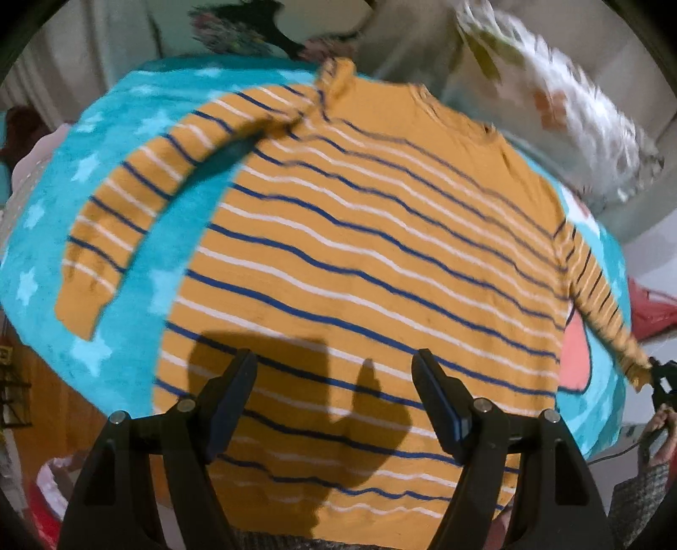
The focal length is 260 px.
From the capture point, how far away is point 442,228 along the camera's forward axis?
0.227 m

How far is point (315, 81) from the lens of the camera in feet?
0.769

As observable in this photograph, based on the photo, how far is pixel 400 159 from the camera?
0.239 m

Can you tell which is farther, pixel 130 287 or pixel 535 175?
pixel 535 175

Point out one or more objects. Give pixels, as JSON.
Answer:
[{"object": "turquoise star-patterned blanket", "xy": [127, 140]}]

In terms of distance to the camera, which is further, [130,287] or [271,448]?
[130,287]

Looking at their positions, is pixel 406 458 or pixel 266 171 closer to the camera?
pixel 406 458

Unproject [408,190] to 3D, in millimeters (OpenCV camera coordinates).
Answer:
(71, -88, 230)

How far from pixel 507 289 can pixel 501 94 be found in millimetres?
297

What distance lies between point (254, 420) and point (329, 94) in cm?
31.8

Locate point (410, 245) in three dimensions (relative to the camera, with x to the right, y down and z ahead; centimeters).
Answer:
(6.4, -3.2, 21.4)

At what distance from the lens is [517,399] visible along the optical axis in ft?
0.619

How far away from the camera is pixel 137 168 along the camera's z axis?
0.152m

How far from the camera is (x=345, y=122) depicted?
243 mm

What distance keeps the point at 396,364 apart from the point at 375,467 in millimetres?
79

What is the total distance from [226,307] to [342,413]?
0.358ft

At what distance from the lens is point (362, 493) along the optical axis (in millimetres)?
144

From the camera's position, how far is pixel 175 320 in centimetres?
16.4
